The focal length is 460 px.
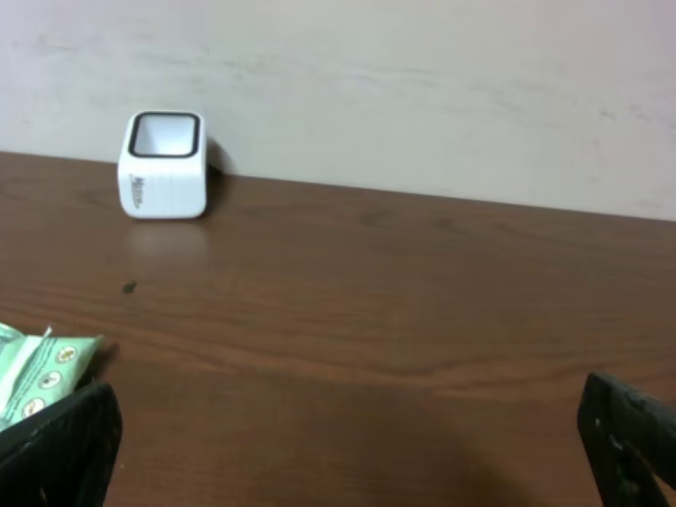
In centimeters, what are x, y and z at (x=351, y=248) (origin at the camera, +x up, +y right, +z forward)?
(0.5, 1.4, 48.0)

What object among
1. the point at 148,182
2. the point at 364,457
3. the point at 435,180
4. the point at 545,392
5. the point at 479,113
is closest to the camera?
the point at 364,457

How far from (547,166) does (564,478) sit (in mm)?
407

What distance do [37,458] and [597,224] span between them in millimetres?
647

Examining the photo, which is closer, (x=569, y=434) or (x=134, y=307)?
(x=569, y=434)

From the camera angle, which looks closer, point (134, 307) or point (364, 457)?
point (364, 457)

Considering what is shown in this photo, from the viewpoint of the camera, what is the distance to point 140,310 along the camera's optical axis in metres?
0.369

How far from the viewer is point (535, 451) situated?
0.945 ft

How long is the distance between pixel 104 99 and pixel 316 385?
466 millimetres

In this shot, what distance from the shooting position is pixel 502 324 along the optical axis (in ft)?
1.298

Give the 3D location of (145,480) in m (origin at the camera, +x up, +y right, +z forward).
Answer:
(-0.125, -0.106, 0.251)

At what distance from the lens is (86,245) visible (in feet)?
1.448

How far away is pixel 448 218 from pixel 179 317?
0.339 metres

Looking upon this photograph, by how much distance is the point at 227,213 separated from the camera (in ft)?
1.718

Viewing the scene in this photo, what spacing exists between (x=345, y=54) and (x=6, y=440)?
520 millimetres

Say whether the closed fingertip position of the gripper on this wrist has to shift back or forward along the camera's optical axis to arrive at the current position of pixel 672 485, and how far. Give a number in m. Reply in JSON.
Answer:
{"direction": "back", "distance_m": 0.025}

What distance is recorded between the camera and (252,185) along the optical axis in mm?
595

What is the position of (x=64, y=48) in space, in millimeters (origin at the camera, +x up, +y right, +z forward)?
(242, -324, 537)

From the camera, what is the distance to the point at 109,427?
0.302 ft

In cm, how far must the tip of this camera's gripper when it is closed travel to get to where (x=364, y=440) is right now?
20.8

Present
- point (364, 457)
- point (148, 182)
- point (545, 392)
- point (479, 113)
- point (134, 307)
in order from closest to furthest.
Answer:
point (364, 457) → point (545, 392) → point (134, 307) → point (148, 182) → point (479, 113)

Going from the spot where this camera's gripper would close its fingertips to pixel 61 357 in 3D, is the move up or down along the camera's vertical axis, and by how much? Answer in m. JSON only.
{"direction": "down", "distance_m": 0.029}

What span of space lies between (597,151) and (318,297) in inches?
15.98

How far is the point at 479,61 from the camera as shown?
512 millimetres

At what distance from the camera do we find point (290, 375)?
12.82 inches

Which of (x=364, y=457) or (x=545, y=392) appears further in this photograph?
(x=545, y=392)

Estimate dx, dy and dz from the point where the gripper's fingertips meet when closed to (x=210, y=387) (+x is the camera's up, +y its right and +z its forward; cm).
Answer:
(-5.7, -8.7, 21.5)
